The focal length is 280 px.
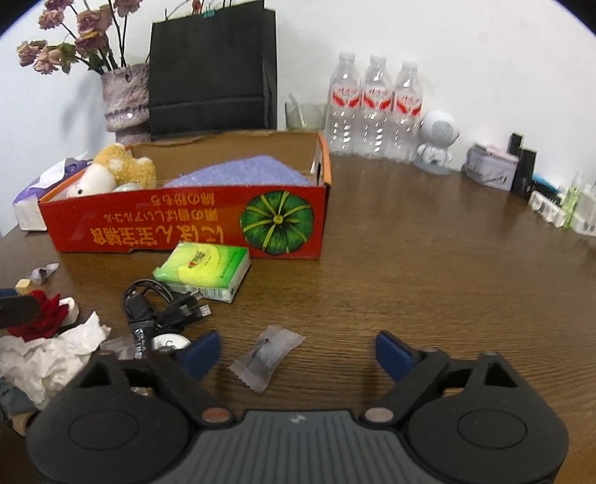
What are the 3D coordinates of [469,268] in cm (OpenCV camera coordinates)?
(17.1, 0.0, 24.1)

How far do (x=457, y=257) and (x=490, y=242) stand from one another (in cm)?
8.2

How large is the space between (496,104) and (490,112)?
0.03 metres

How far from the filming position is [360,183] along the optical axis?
404 mm

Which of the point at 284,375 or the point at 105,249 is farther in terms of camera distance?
the point at 105,249

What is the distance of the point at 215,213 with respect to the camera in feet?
0.70

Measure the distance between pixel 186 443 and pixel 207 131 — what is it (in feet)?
1.78

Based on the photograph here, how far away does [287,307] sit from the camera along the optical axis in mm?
199

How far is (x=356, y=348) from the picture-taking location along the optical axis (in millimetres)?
171

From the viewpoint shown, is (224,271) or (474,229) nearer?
(224,271)

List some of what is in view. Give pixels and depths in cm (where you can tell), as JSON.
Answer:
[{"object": "coiled black cable", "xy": [160, 308]}, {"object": "folded purple cloth", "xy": [237, 172], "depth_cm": 27.3}, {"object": "green tissue pack", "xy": [202, 272], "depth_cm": 19.6}, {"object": "small clear wrapper", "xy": [266, 355]}, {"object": "red cardboard box", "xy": [179, 232], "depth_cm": 22.7}]

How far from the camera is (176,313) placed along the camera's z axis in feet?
0.53

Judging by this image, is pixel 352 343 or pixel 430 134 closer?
pixel 352 343

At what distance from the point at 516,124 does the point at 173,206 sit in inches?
28.89

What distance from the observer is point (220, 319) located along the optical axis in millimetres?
187

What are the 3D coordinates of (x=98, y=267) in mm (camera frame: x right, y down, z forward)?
(-203, -1, 228)

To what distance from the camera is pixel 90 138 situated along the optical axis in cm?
58.9

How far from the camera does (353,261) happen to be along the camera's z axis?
24.6cm
